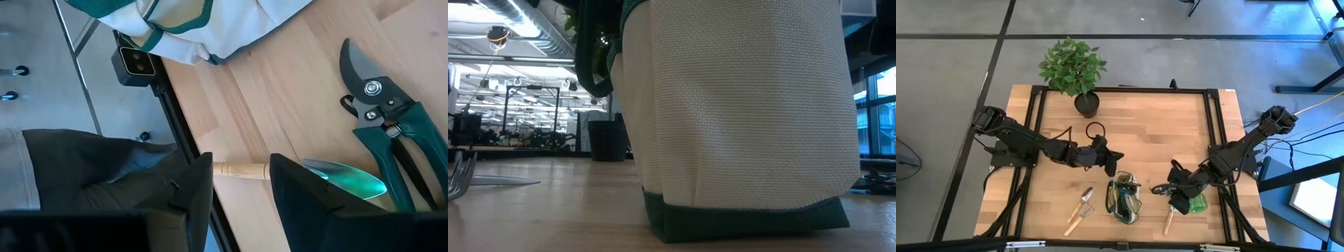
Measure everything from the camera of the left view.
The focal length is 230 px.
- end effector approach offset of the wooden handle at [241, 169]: 0.119 m
